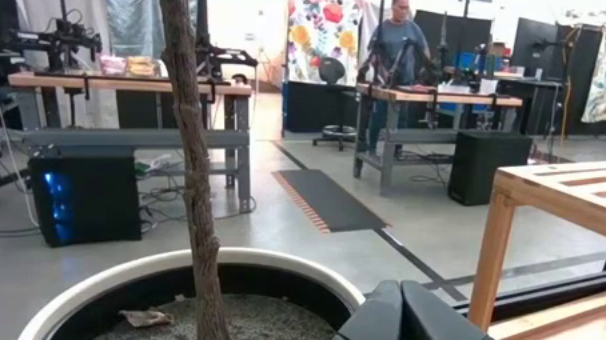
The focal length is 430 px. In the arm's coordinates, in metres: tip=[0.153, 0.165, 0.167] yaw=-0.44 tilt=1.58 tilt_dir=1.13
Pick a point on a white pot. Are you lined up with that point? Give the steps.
White pot: pixel (176, 260)
Where the gripper would land, going straight down: below the image
Error right in the image ~ -0.138 m
Error up in the image ~ 0.182 m
Image right, in the arm's axes = (cos(yaw), sin(yaw)) = (cos(-0.44), sin(-0.44)) = (0.905, -0.426)
Image up, in the arm's axes = (-sin(yaw), cos(yaw)) = (0.426, 0.905)
Move = error right * image right + error up * image up = -0.138 * (0.905, -0.426) + 0.182 * (0.426, 0.905) = (-0.047, 0.223) m
New position = tip + move = (0.153, 0.165) + (-0.047, 0.223) = (0.106, 0.388) m
Distance to move = sqrt((-0.047)**2 + 0.223**2) = 0.228 m
Lined up (within 0.02 m)? 0.228 >= 0.02, so no
